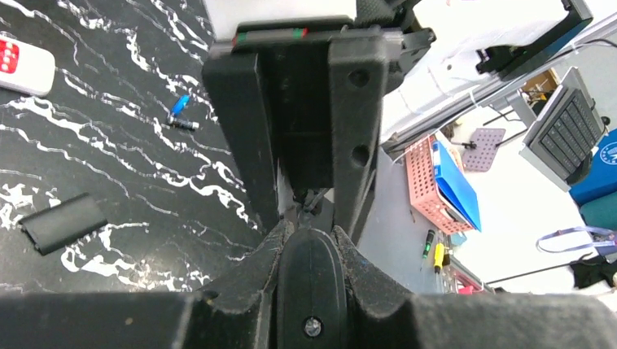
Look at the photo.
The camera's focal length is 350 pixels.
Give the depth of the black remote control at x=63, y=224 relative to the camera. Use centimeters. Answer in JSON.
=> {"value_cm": 34.2}
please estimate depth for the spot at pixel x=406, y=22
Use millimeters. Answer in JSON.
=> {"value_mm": 263}
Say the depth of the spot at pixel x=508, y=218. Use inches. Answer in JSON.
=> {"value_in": 94.0}
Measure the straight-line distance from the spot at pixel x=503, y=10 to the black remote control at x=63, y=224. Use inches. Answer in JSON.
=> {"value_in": 18.1}
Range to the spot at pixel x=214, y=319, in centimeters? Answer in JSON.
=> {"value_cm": 4.1}
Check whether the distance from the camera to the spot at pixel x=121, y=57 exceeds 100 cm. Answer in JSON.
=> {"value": false}
